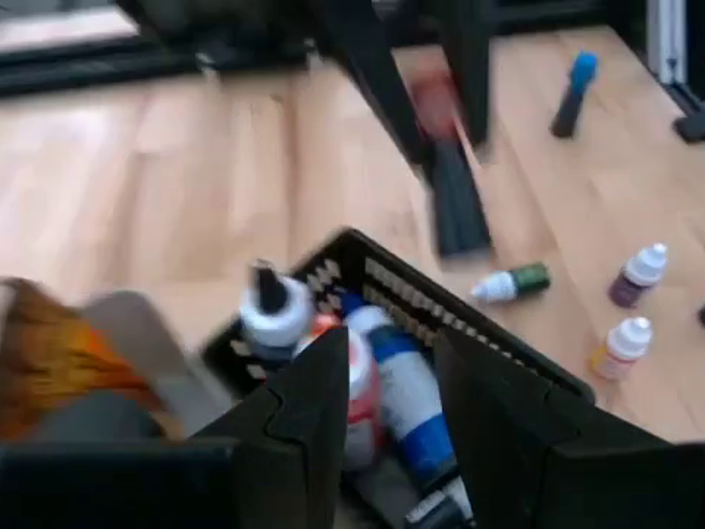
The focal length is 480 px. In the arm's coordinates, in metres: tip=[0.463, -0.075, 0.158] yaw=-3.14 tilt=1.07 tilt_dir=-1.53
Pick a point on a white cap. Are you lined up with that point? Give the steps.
White cap: pixel (646, 263)
Where the gripper would land if lowered straight down: (400, 526)
Gap right in the picture ~ 0.143 m
Gap up in the picture ~ 0.115 m
Picture right, in the arm's axes = (cos(yaw), sin(yaw)) = (cos(-3.14), sin(-3.14)) = (-1.000, -0.002)
Picture up, in the arm's axes = (-sin(yaw), cos(yaw)) = (0.002, -1.000)
Move = gap right * picture right + gap up * picture up = 0.143 * (-1.000, -0.002) + 0.115 * (0.002, -1.000) = (-0.143, -0.115) m
Target = tip + move = (0.463, -0.075) + (-0.143, -0.115) = (0.320, -0.190) m
Distance to move = sqrt((-0.143)**2 + (-0.115)**2) = 0.184 m
Lined up (within 0.02 m)? 0.184 >= 0.02, so no
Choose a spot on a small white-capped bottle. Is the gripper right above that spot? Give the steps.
Small white-capped bottle: pixel (623, 347)
Where the gripper would land if lowered straight down: (400, 526)
Gap right in the picture ~ 0.118 m
Gap up in the picture ~ 0.071 m
Picture right, in the arm's axes = (cos(yaw), sin(yaw)) = (cos(-3.14), sin(-3.14)) = (-1.000, -0.002)
Picture up, in the arm's axes = (-sin(yaw), cos(yaw)) = (0.002, -1.000)
Move = gap right * picture right + gap up * picture up = 0.118 * (-1.000, -0.002) + 0.071 * (0.002, -1.000) = (-0.118, -0.071) m
Target = tip + move = (0.463, -0.075) + (-0.118, -0.071) = (0.345, -0.146) m
Distance to move = sqrt((-0.118)**2 + (-0.071)**2) = 0.138 m
Lined up (within 0.02 m)? 0.138 >= 0.02, so no
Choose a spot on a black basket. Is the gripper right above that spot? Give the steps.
Black basket: pixel (353, 265)
Where the gripper would land if lowered straight down: (400, 526)
Gap right in the picture ~ -0.019 m
Gap up in the picture ~ 0.132 m
Picture right, in the arm's axes = (cos(yaw), sin(yaw)) = (cos(-3.14), sin(-3.14)) = (-1.000, -0.002)
Picture up, in the arm's axes = (-sin(yaw), cos(yaw)) = (0.002, -1.000)
Move = gap right * picture right + gap up * picture up = -0.019 * (-1.000, -0.002) + 0.132 * (0.002, -1.000) = (0.019, -0.132) m
Target = tip + move = (0.463, -0.075) + (0.019, -0.132) = (0.482, -0.207) m
Distance to move = sqrt(0.019**2 + (-0.132)**2) = 0.133 m
Lined up (within 0.02 m)? 0.133 >= 0.02, so no
